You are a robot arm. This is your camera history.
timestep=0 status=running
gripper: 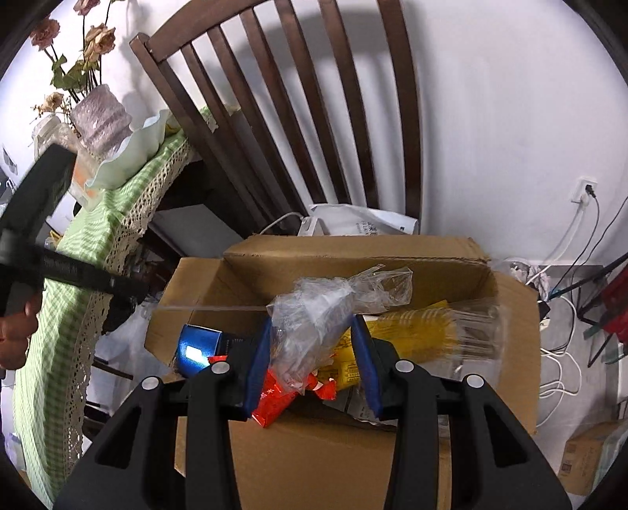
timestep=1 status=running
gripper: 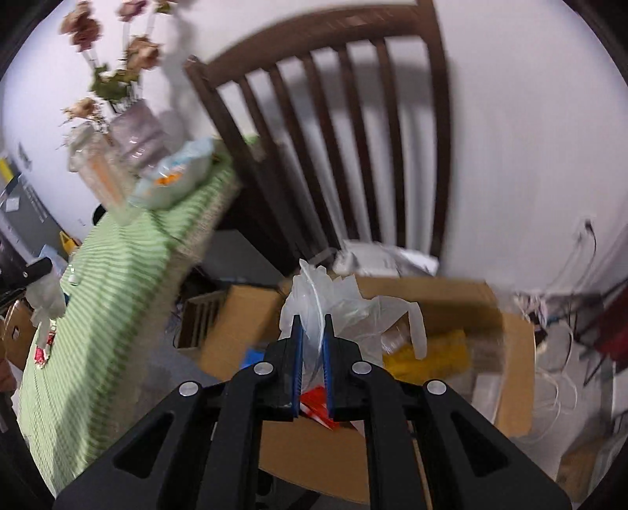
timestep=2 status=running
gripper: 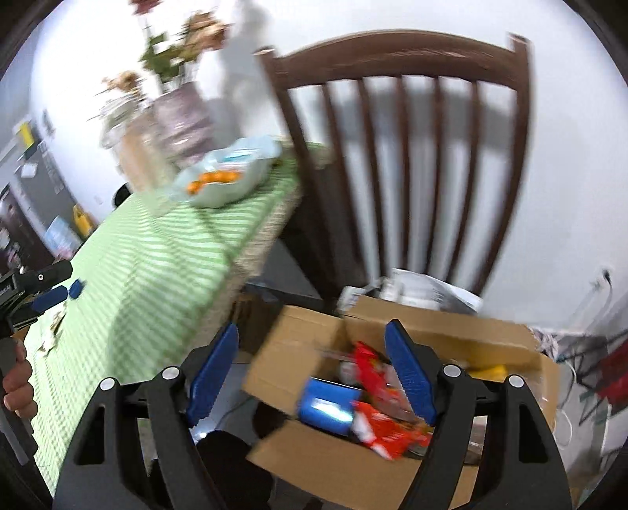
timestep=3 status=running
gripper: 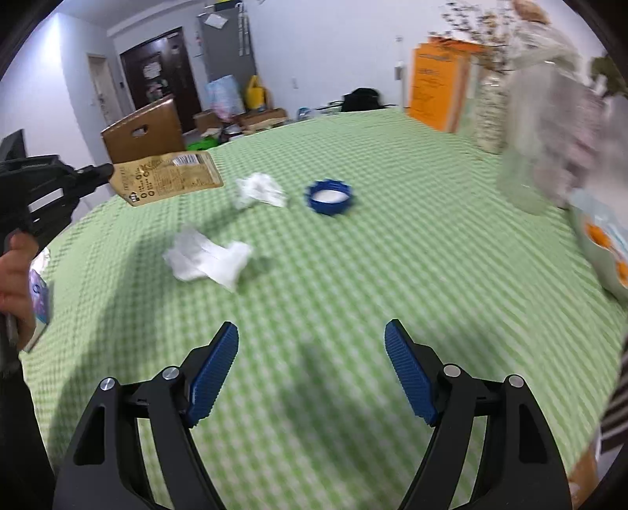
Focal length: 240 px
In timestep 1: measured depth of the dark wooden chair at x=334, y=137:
13.3 inches
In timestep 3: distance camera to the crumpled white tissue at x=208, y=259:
9.2 inches
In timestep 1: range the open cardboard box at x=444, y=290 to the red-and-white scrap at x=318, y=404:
8.0 inches
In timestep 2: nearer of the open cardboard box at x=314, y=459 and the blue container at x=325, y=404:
the open cardboard box
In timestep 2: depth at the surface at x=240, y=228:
12.6 inches
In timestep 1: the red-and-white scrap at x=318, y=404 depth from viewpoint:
8.6 inches
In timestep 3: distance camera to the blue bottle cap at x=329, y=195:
11.0 inches
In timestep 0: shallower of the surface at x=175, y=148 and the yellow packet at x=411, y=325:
the yellow packet at x=411, y=325
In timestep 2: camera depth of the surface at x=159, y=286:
10.9 inches
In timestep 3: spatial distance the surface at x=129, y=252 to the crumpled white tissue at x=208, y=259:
6.4 inches
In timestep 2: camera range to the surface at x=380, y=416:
9.0 inches
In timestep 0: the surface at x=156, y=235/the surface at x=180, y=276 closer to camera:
the surface at x=180, y=276
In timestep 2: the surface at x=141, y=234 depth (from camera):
16.4 inches
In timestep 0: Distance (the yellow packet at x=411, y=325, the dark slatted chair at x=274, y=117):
13.3 inches
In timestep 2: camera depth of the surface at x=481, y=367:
10.5 inches
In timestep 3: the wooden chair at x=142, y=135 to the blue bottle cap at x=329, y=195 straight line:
41.6 inches
